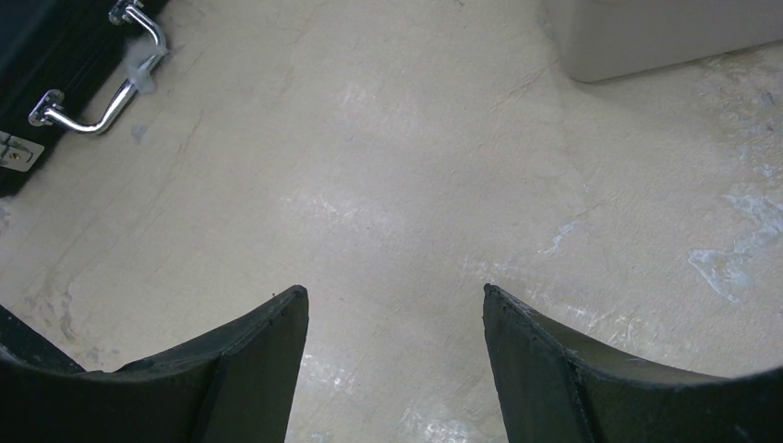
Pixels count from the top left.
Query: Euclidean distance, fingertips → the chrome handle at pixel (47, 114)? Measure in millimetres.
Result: Estimated at 345mm.
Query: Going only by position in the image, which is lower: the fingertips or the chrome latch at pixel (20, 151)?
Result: In the image, the fingertips appear lower than the chrome latch at pixel (20, 151).
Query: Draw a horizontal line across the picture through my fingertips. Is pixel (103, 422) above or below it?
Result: In the picture, pixel (103, 422) is below the fingertips.
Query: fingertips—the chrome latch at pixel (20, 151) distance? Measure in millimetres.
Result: My estimate: 363mm.
